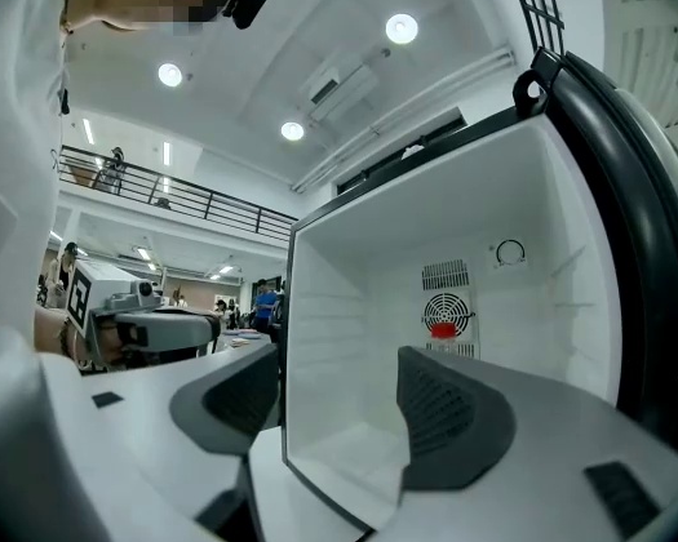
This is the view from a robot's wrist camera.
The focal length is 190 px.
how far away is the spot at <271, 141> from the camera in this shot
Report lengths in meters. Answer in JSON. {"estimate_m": 3.92}
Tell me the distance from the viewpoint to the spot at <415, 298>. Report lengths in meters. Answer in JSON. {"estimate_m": 0.38}
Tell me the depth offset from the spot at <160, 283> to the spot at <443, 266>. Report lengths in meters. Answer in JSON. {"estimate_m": -2.65}
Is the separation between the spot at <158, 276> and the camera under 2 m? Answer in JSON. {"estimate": false}
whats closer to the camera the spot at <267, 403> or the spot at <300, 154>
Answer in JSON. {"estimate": "spot at <267, 403>"}
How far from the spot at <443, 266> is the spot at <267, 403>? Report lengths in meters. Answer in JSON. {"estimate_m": 0.36}
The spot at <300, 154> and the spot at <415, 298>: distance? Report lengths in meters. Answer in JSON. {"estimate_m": 5.19}
